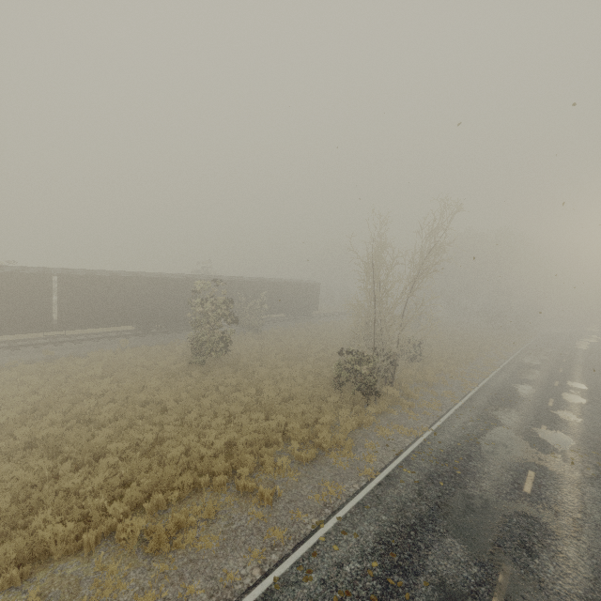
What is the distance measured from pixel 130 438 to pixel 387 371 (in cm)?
1426

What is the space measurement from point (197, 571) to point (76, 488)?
464cm

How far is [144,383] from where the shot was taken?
15.7m

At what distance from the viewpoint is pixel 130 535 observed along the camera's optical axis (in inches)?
277

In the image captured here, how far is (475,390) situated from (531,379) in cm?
635

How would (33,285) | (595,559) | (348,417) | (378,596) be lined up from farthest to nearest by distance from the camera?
(33,285), (348,417), (595,559), (378,596)

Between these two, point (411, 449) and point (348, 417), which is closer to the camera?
point (411, 449)

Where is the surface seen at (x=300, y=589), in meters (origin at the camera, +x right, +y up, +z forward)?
(-0.01, -6.01, 6.26)

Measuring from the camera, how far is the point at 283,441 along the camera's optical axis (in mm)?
12070

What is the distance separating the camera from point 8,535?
7.21 meters

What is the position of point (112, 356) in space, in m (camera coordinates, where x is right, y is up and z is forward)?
(-12.37, -3.67, 19.75)

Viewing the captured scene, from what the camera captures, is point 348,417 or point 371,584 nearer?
point 371,584

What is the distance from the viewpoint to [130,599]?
19.6 feet

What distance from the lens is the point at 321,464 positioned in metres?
10.7

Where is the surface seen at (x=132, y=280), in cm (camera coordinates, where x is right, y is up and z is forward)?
(-1232, 148, 2209)

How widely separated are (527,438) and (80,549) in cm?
1632

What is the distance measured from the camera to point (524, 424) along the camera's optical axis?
1447cm

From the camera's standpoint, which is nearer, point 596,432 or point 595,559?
point 595,559

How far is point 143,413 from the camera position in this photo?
512 inches

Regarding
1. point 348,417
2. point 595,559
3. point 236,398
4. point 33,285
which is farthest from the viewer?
point 33,285

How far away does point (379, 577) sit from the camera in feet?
21.6

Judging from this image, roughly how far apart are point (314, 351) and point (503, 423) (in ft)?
44.7
